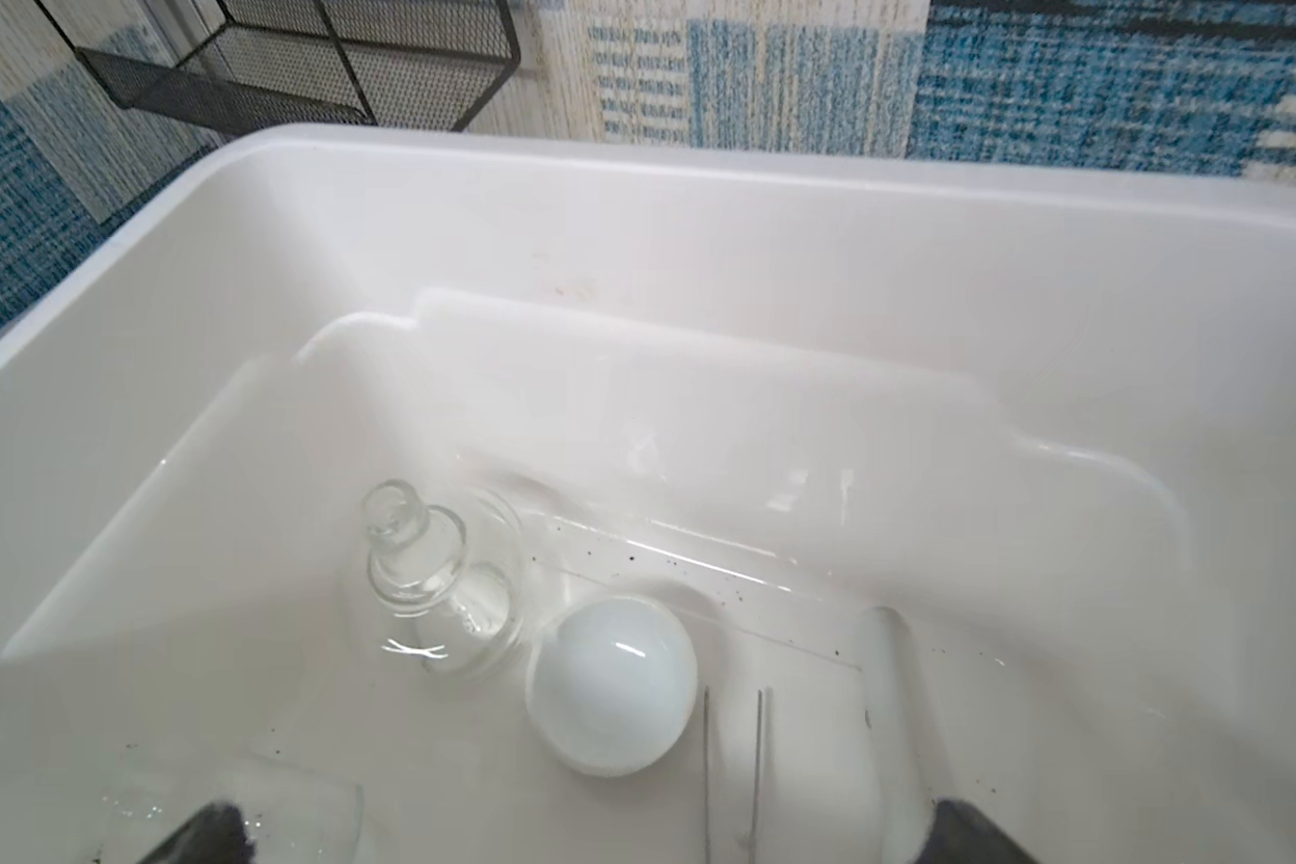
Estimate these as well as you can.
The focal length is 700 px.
Give me the width of the small white bowl, please. Use m. A rough figure will do. Leave out the unit. Answer: 0.07
For my depth test, please say which of the white pestle and the white bin is the farther object. Answer: white pestle
